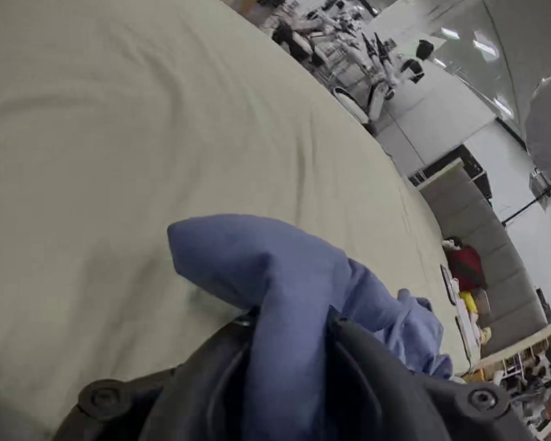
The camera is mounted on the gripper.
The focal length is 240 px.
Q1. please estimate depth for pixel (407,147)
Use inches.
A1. ~111.1 in

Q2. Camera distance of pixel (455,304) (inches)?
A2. ~26.0 in

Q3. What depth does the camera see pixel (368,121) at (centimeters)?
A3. ~242.2 cm

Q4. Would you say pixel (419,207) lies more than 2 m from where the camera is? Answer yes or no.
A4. no

